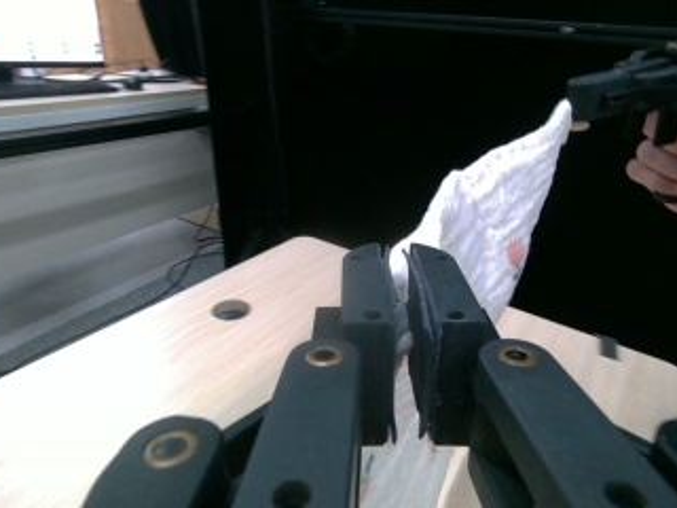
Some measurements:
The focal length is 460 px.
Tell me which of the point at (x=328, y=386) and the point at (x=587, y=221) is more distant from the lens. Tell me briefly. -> The point at (x=587, y=221) sits farther back.
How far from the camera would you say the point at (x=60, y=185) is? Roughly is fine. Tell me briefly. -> The depth is 1483 mm.
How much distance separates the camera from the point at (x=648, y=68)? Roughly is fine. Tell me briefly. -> Around 311 mm.
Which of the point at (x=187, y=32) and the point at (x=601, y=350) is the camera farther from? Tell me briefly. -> I'd go with the point at (x=187, y=32).
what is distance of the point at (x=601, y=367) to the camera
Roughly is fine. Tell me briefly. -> Somewhere near 532 mm.
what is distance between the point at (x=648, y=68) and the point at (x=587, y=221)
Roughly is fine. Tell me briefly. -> It's about 851 mm.
